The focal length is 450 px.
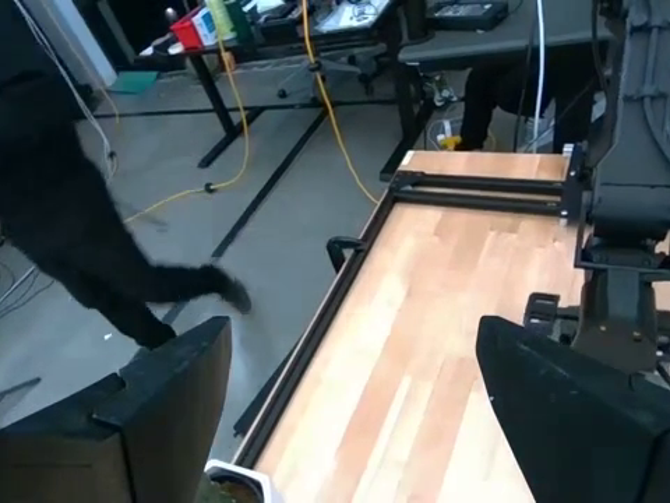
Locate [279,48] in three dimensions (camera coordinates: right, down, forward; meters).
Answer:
(-0.279, -1.014, 2.244)

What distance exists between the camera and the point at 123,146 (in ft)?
12.67

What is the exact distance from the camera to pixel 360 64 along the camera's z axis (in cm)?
337.9

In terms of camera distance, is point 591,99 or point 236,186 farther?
point 236,186

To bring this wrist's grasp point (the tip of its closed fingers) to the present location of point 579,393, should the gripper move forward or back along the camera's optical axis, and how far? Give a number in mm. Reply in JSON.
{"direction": "back", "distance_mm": 39}

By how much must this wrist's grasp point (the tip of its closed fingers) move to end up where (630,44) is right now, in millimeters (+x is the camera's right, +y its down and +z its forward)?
(255, -202, 302)

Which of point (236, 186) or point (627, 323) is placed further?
point (236, 186)

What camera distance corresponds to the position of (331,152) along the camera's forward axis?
2912 mm

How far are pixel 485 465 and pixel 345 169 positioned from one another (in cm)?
229.7

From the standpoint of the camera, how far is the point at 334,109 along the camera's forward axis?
10.928 ft

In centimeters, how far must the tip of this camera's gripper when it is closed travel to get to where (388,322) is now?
64.8

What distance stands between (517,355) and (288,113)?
357.8cm

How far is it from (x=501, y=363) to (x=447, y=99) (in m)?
3.03

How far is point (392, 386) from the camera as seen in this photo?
2.172 feet

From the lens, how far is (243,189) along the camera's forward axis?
286.5 cm

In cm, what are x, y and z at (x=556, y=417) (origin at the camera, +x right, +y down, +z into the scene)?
(3.7, 2.8, 7.7)

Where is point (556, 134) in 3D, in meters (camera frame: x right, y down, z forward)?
(0.510, -0.270, 1.079)

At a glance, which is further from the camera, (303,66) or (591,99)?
(303,66)

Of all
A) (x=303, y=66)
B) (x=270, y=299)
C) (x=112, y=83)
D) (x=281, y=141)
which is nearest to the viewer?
(x=270, y=299)

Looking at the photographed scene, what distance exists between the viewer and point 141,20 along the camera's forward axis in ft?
14.84

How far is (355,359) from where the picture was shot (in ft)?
2.32

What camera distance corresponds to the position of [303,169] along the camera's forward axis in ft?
9.34

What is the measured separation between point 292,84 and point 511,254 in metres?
3.44

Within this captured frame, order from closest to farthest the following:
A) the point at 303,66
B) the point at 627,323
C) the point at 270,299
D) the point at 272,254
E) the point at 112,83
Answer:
the point at 627,323 → the point at 270,299 → the point at 272,254 → the point at 303,66 → the point at 112,83

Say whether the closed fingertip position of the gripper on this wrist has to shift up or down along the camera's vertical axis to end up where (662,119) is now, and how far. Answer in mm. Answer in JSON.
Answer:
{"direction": "up", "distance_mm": 131}

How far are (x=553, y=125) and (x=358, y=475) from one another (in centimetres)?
89.5

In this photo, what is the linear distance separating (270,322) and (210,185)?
1364 millimetres
